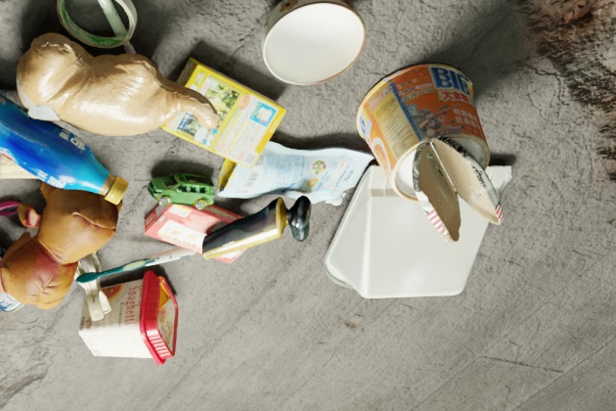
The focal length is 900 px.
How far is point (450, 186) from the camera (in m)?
1.003
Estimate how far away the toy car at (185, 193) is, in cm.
117.3
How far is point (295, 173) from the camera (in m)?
1.164
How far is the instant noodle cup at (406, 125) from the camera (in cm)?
110.8
